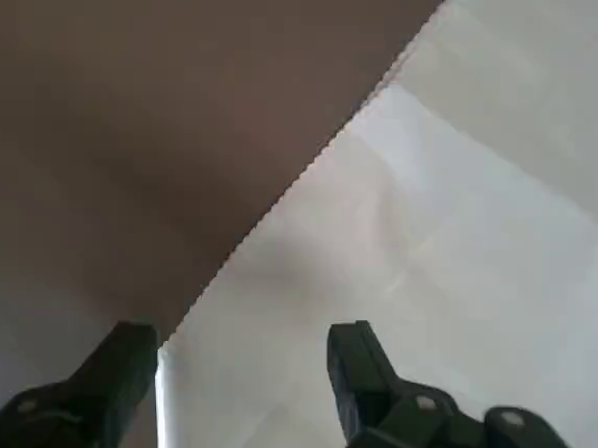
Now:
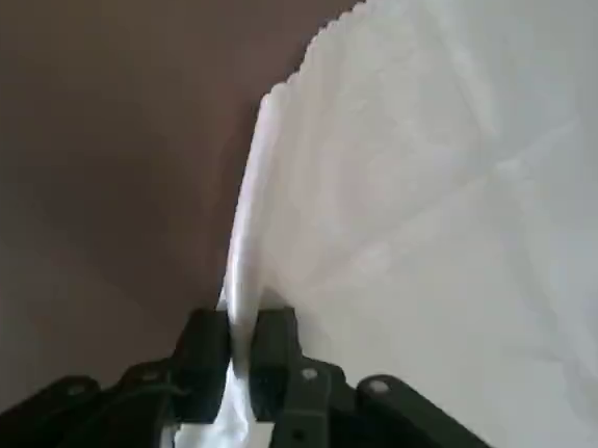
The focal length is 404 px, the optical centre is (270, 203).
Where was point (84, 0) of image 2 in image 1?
[59, 321]
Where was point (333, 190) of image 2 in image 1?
[235, 376]
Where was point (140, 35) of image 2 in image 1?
[93, 329]
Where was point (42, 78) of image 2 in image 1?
[50, 365]
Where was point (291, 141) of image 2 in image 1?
[199, 356]
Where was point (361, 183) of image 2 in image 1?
[252, 366]
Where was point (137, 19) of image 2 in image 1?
[89, 321]
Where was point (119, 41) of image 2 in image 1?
[83, 335]
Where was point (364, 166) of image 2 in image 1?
[250, 356]
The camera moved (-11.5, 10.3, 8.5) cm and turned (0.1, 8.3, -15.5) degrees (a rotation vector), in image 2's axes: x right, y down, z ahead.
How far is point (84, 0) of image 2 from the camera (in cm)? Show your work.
Match in image 1: (59, 321)
Lens distortion: small
With the camera's turn undone = (59, 321) rotated by (-0.1, -8.3, 15.5) degrees = (-49, 258)
Disparity in y = 258 - 0 = 258 px
Pixels from centre = 258 - 203 = 55 px
Depth = (focal length * move down - pixels from centre * move ahead) / disparity = (404 * 10.3 - 55 * 8.5) / 258 = (4161.2 - 467.5) / 258 = 3693.7 / 258 = 14.3 cm
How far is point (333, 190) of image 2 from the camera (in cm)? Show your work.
Match in image 1: (235, 376)
Lens distortion: small
With the camera's turn undone = (235, 376) rotated by (-0.1, -8.3, 15.5) degrees = (128, 358)
Disparity in x = 128 - 333 = -205 px
Pixels from centre = 128 - 270 = -142 px
Depth = (focal length * move right - pixels from centre * move ahead) / disparity = (404 * (-11.5) - (-142) * 8.5) / (-205) = (-4646 - (-1207)) / (-205) = -3439 / (-205) = 16.8 cm
